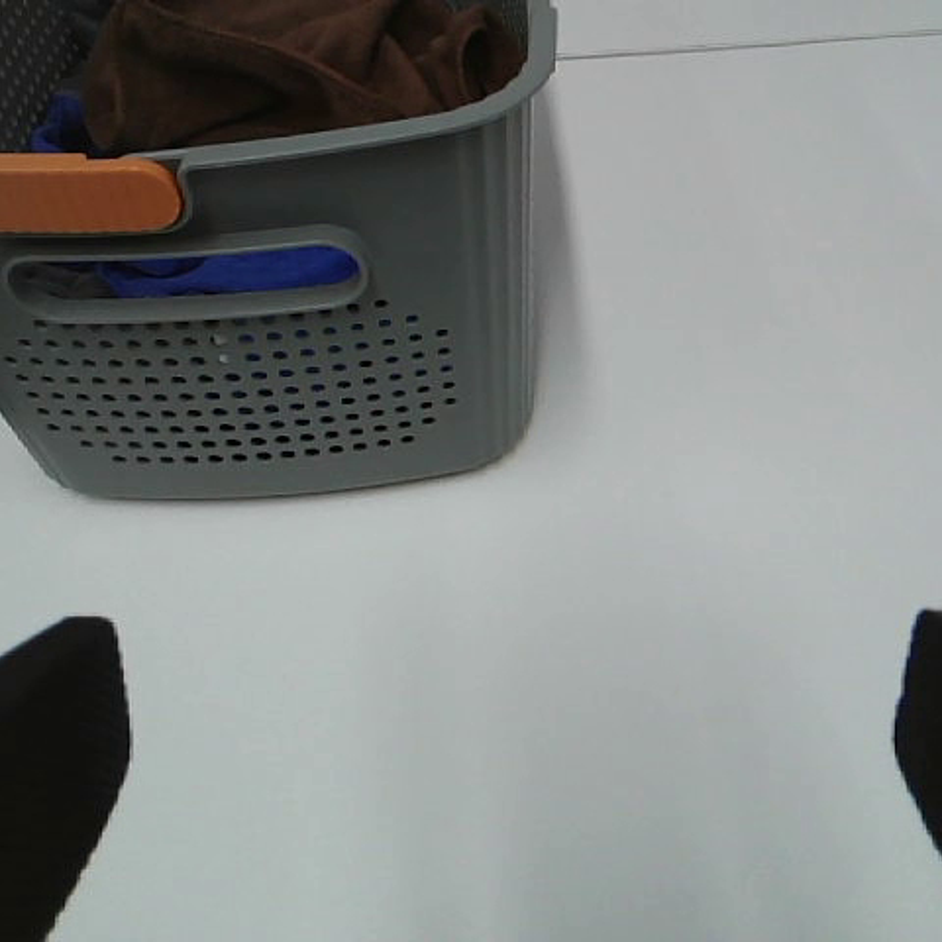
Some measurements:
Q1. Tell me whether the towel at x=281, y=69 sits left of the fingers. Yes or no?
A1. Yes.

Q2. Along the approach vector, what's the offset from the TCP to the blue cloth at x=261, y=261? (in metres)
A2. 0.231 metres.

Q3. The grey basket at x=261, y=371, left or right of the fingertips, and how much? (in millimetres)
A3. Left by 93 millimetres.

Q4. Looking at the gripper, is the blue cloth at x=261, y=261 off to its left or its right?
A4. Left.

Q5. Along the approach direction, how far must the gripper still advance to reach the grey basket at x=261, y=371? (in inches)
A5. 10.0 inches.

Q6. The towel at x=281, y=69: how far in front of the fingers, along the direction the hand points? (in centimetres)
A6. 36.1 centimetres.

